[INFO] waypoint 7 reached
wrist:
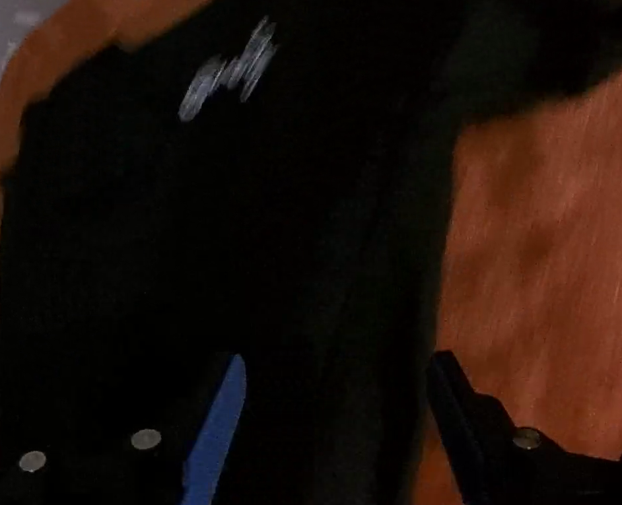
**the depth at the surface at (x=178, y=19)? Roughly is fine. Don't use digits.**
thirty-eight centimetres

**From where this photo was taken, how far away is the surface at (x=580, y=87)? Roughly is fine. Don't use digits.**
seventeen centimetres

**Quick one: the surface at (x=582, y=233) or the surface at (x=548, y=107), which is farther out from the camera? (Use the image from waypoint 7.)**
the surface at (x=548, y=107)

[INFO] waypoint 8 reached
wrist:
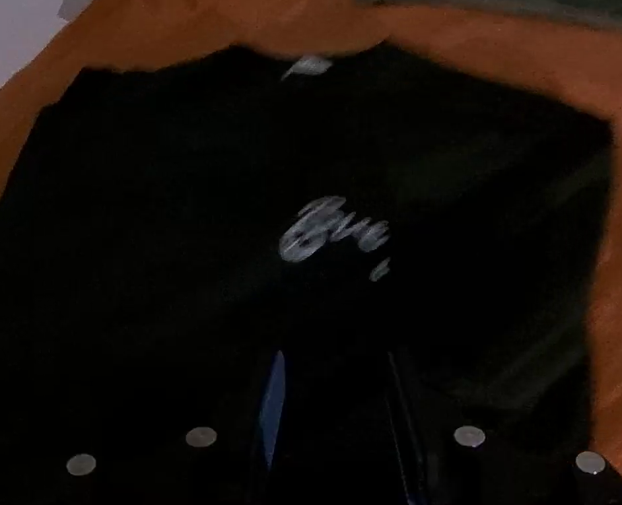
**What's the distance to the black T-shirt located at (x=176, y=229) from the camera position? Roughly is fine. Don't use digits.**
twenty-five centimetres

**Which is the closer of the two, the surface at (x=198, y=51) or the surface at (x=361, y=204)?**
the surface at (x=361, y=204)

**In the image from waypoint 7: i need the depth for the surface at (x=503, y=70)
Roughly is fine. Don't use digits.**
twenty centimetres

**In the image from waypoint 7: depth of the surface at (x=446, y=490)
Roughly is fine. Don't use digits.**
sixteen centimetres

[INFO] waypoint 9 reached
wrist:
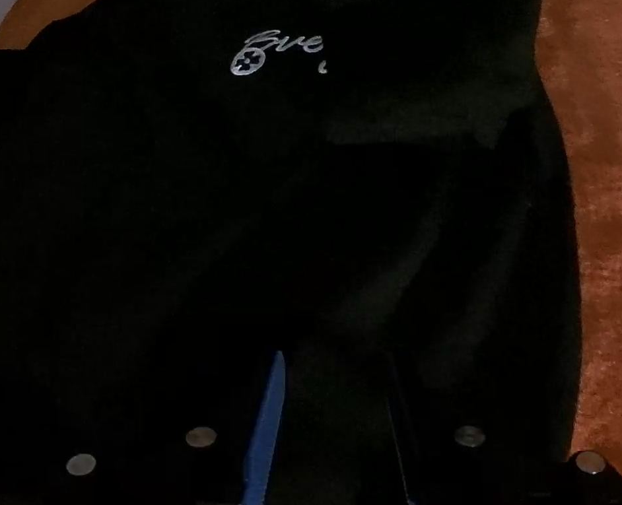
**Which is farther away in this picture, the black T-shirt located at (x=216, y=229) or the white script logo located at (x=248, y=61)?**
the white script logo

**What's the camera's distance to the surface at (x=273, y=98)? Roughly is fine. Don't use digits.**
twenty-one centimetres

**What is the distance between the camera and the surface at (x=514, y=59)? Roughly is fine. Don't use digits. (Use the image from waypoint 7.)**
nineteen centimetres

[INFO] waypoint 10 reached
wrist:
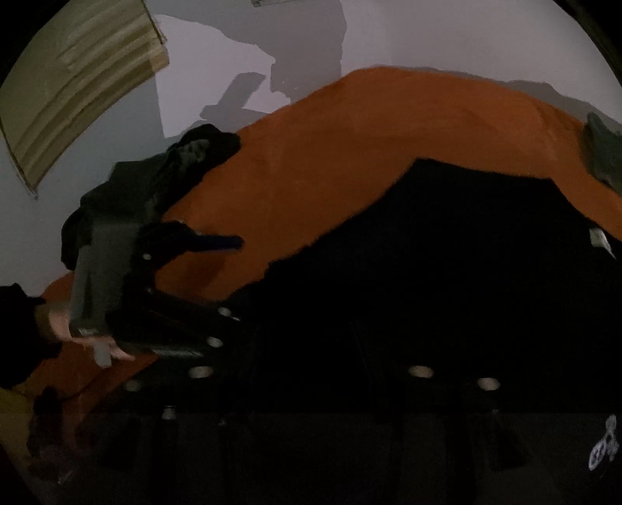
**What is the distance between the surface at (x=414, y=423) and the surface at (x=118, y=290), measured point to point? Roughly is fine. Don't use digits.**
twenty-one centimetres

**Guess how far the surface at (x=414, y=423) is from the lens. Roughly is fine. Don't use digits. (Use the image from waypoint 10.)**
five centimetres

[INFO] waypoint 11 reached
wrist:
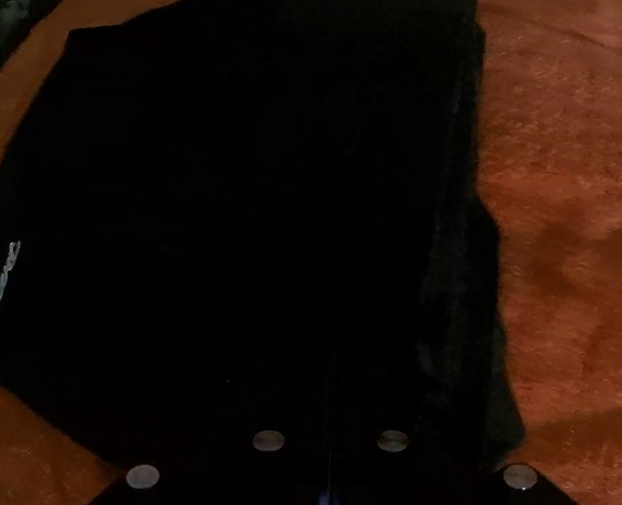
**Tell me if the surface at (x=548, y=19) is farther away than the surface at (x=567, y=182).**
yes

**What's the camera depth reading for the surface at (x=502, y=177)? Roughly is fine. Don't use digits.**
fourteen centimetres

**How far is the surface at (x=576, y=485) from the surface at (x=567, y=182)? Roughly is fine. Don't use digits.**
eleven centimetres

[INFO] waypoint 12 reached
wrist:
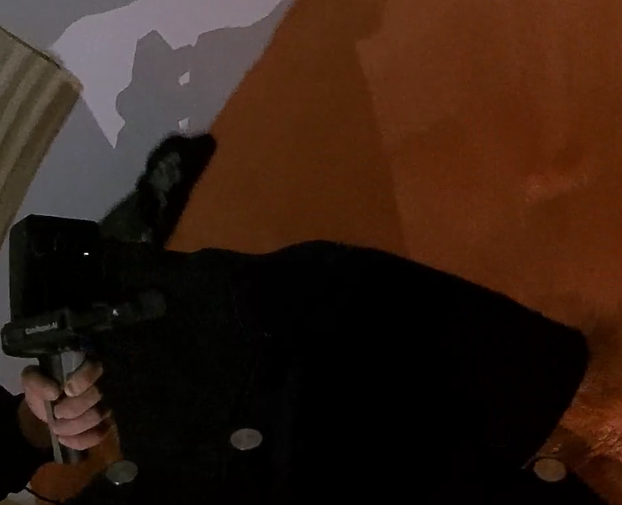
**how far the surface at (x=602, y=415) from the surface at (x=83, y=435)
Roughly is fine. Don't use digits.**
thirty-two centimetres

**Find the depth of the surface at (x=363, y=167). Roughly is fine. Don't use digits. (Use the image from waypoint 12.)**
thirty-one centimetres

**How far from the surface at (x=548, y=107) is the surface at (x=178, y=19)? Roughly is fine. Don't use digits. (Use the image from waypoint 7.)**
thirty-nine centimetres

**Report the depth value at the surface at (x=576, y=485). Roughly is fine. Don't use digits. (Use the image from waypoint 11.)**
nine centimetres

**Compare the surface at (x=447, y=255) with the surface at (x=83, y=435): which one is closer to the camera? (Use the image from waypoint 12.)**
the surface at (x=447, y=255)

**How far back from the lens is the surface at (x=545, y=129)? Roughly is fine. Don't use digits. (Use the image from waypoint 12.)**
eighteen centimetres

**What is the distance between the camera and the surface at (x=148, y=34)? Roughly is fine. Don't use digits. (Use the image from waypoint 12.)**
eighty-two centimetres

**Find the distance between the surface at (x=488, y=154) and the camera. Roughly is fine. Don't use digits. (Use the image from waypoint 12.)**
twenty-one centimetres

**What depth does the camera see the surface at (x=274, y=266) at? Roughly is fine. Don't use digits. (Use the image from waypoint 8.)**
twenty-two centimetres

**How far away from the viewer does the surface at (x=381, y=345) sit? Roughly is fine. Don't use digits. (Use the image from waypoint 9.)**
fifteen centimetres

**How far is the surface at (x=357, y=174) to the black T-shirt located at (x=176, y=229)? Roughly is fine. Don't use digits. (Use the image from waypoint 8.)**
twelve centimetres

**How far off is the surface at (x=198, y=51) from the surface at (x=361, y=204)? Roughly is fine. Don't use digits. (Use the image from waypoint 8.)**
thirty-three centimetres

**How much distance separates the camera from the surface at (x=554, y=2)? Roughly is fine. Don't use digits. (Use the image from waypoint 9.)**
nineteen centimetres

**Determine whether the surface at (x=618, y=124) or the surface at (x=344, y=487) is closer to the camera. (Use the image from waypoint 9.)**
the surface at (x=344, y=487)

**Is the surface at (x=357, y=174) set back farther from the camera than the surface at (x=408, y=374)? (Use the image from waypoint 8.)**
yes

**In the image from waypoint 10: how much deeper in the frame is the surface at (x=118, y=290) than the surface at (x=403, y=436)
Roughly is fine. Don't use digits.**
ten centimetres

